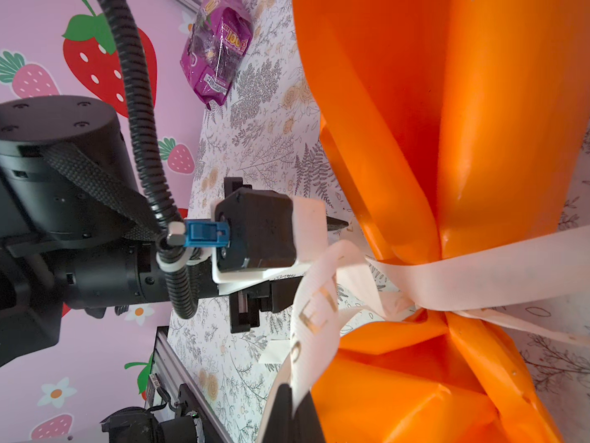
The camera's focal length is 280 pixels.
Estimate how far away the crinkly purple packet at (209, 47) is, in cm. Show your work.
Real size ≈ 10.4 cm
Edges: (188, 39), (241, 60)
Apparent size = √((241 - 188)² + (60 - 39)²) = 57 px
Depth = focal length · real size / apparent size = 280 · 10.4 / 57 = 51.1 cm
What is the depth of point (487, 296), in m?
0.13
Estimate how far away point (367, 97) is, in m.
0.11
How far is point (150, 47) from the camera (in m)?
0.61
